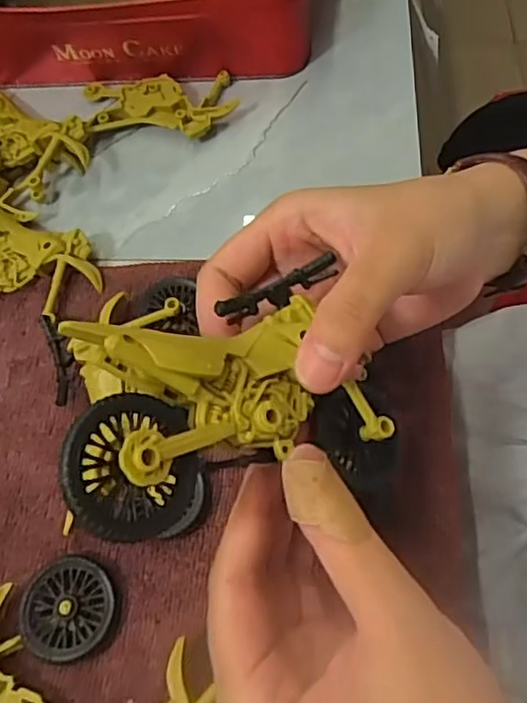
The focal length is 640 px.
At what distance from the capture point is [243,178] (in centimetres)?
36.1

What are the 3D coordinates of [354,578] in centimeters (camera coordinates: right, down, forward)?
(2.5, 6.0, 18.6)

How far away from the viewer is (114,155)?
1.226ft

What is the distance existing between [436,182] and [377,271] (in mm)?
58

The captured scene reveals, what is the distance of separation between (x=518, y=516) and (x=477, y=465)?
0.034m

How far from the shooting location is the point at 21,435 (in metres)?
0.315

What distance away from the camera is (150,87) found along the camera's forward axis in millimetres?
375

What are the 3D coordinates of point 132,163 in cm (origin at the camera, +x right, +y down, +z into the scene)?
(-7.7, -11.2, 37.0)

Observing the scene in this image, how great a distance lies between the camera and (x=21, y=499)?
304mm

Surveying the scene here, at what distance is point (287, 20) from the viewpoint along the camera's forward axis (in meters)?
0.340

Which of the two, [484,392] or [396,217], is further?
[484,392]

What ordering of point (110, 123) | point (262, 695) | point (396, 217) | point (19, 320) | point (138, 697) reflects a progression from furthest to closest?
point (110, 123)
point (19, 320)
point (138, 697)
point (396, 217)
point (262, 695)

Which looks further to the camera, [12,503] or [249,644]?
[12,503]

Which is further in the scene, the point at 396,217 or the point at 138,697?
the point at 138,697

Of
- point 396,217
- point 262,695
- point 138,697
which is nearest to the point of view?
point 262,695

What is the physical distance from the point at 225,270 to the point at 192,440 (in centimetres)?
7.4

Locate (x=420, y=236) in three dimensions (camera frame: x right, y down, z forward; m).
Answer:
(0.053, -0.039, 0.211)

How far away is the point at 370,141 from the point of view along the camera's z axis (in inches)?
14.43

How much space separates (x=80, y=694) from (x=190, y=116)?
0.288m

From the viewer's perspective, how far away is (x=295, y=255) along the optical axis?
239mm

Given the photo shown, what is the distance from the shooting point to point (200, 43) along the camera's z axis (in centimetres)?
35.6

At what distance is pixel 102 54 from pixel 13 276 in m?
0.145

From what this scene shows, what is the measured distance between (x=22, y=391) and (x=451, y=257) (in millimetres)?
215
